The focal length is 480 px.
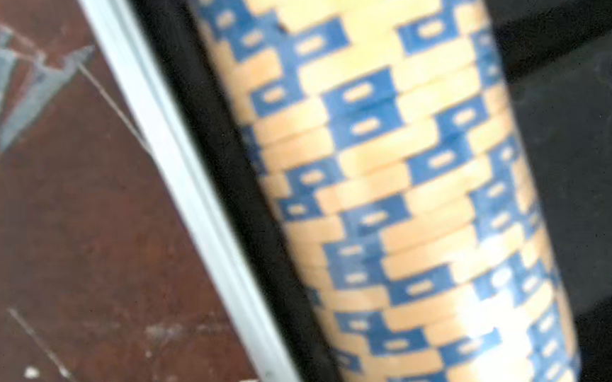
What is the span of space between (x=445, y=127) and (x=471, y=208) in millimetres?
11

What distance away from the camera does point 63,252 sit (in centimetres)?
9.2

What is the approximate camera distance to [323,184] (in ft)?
0.21

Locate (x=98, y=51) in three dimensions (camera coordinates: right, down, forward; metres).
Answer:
(-0.036, -0.023, 0.091)

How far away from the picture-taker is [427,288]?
0.06m

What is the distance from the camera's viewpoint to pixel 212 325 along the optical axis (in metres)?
0.10

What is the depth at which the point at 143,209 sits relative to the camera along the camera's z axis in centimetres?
9.4

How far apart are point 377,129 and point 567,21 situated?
67 mm

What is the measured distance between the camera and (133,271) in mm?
94

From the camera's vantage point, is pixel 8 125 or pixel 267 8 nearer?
pixel 267 8

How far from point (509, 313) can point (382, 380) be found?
0.83 inches

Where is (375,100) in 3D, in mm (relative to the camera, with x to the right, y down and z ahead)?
(9, -10, 60)

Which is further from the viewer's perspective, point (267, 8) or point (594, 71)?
point (594, 71)

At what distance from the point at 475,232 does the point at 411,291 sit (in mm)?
12

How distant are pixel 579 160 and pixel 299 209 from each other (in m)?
0.08

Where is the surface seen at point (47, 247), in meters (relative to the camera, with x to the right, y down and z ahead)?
(-0.045, 0.010, 0.091)

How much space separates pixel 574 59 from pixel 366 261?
6.6cm

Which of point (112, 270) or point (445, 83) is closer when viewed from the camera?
point (445, 83)

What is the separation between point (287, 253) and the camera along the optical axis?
0.239ft

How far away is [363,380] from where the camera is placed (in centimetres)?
7.1

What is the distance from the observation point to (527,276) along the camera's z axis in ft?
0.22
